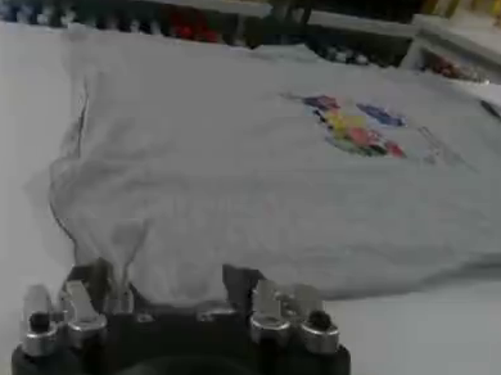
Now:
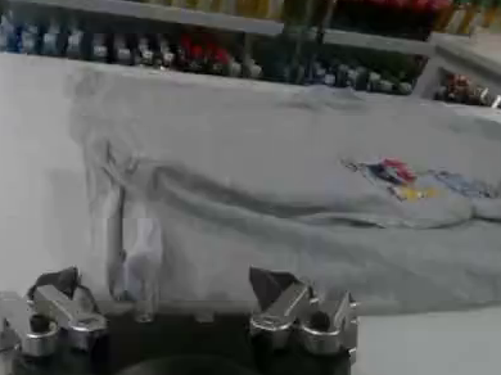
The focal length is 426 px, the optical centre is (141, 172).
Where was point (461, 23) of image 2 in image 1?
[449, 7]
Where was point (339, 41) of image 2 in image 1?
[325, 23]
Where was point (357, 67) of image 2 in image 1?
[345, 49]
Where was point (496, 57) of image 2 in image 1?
[473, 37]
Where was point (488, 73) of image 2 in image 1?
[466, 53]
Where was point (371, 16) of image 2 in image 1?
out of view
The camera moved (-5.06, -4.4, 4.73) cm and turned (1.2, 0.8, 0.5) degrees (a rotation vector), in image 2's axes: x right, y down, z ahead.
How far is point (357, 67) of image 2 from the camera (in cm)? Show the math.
Same point in image 1: (345, 49)
Lens distortion: small
With the camera's turn undone = (345, 49) rotated by (-1.2, -0.8, -0.5) degrees = (336, 58)
Shift in x = 336 − 357 = -21 px
Pixels from centre = 336 − 141 = 195 px
Depth = (focal length × move right − pixels from centre × move ahead) ÷ shift = (426 × (-5.06) − 195 × 4.73) ÷ (-21) = (-2155.56 − 922.35) ÷ (-21) = -3077.91 ÷ (-21) = 146.6 cm
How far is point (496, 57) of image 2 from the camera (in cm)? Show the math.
Same point in image 1: (473, 37)
Lens distortion: too large to triangulate
Depth ≈ 105.0 cm
